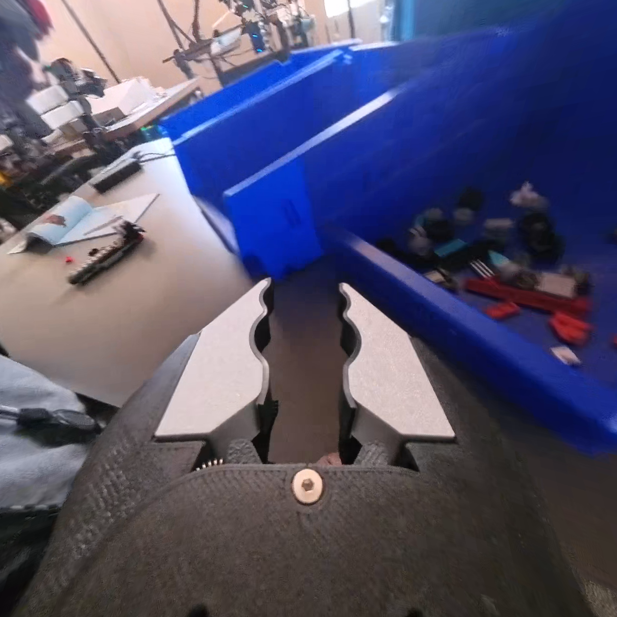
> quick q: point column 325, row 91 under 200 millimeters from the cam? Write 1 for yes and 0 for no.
0
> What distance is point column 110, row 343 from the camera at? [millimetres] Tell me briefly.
Approximately 282 millimeters.
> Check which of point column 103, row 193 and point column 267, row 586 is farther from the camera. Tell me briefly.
Point column 103, row 193 is further away.
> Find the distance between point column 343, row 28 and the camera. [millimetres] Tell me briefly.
Around 2787 millimeters.
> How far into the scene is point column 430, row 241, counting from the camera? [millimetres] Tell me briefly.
About 222 millimeters from the camera.
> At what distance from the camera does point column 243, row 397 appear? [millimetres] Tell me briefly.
Depth: 72 millimeters.
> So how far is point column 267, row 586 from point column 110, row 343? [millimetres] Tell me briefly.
About 321 millimeters.
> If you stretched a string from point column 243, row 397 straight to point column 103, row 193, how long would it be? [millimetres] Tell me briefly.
820 millimeters
